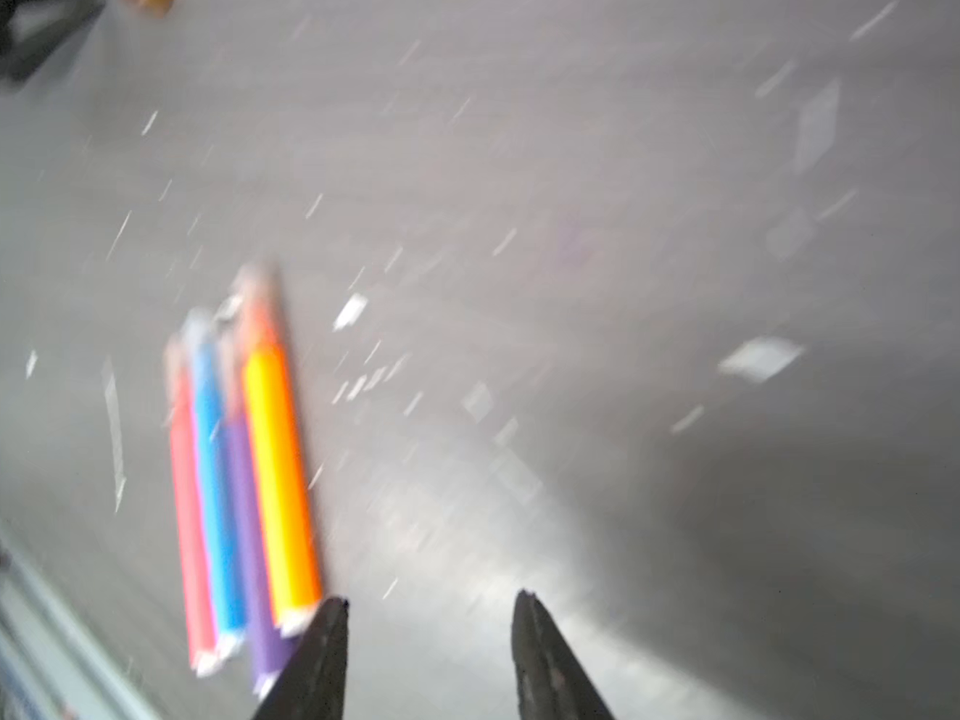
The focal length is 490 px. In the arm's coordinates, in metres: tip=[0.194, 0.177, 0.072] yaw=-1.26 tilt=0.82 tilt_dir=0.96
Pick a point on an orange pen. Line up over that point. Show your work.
Orange pen: pixel (288, 539)
Where the gripper would land: (544, 549)
Gap right in the image ≈ -0.095 m
Gap up in the image ≈ -0.005 m, ignoring height (the point only appears above the landing spot because of the viewpoint)
Image right, in the arm's axes = (cos(yaw), sin(yaw)) = (cos(-1.26), sin(-1.26)) = (0.306, -0.952)
Image up, in the arm's axes = (-sin(yaw), cos(yaw)) = (0.952, 0.306)
Move = gap right × image right + gap up × image up = -0.095 × (0.306, -0.952) + (-0.005) × (0.952, 0.306) = (-0.034, 0.089) m
Goal = tip + move = (0.194, 0.177) + (-0.034, 0.089) = (0.160, 0.266) m
Distance to move = √((-0.034)² + 0.089²) = 0.095 m
Lined up before moving (within 0.02 m)? 0.095 ≥ 0.02, so no
